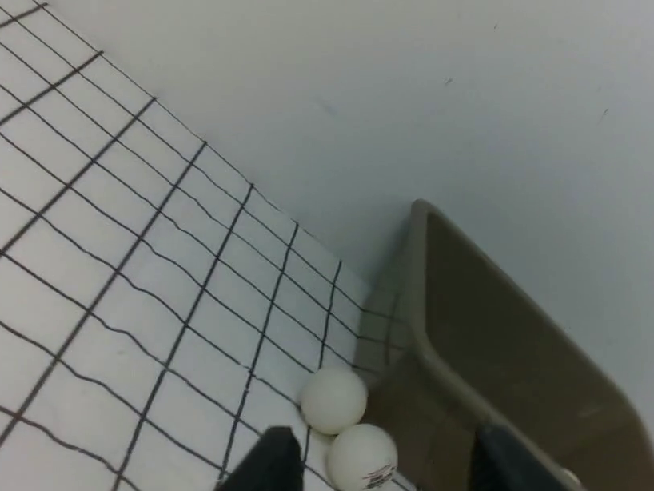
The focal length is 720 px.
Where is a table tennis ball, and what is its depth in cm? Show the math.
Pixel: (363, 450)
Edges: (334, 486), (387, 433)
Size in the image = √((387 − 334)² + (486 − 433)²) = 75 px
Actual size ≈ 4.2 cm
Distance = focal length × actual size / size in the image = 720 × 4.2 / 75 = 40.3 cm
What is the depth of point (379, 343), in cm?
48.7
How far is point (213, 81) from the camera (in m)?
0.541
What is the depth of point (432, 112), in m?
0.533
